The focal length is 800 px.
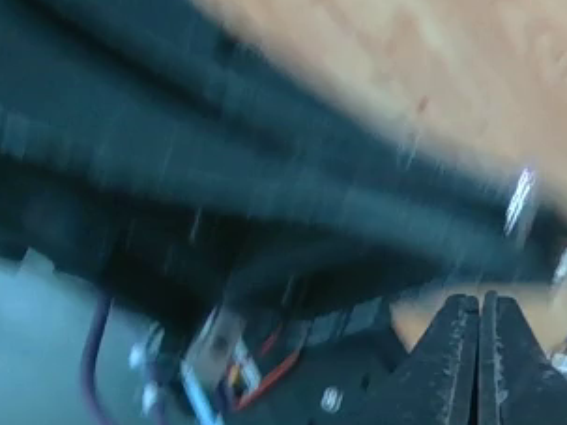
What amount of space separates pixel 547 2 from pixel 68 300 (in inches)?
14.84

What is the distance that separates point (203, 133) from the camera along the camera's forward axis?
0.169 meters

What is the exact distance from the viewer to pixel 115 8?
0.169 meters

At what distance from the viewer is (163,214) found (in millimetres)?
186

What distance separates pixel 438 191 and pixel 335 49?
0.394 metres

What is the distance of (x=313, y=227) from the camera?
17.9 centimetres

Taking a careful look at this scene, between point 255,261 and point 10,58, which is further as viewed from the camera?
point 255,261

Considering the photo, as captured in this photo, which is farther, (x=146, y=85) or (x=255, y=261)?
(x=255, y=261)

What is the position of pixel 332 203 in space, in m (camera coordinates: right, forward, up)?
(0.010, 0.161, 0.002)

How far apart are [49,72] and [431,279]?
0.084m

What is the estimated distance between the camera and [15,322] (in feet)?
2.028

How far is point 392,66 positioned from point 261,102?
0.354 m

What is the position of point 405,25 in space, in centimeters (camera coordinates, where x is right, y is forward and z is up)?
(7.9, 51.4, 12.0)

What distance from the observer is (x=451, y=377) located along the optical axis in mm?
100

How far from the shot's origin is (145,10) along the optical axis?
0.562ft

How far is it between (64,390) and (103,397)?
0.118ft

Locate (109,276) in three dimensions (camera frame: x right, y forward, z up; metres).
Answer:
(-0.037, 0.191, -0.014)

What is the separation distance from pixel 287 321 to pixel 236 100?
62 millimetres

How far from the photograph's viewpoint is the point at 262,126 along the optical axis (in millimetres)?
169

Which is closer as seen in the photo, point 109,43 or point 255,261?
point 109,43

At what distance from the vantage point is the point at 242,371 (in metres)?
0.495
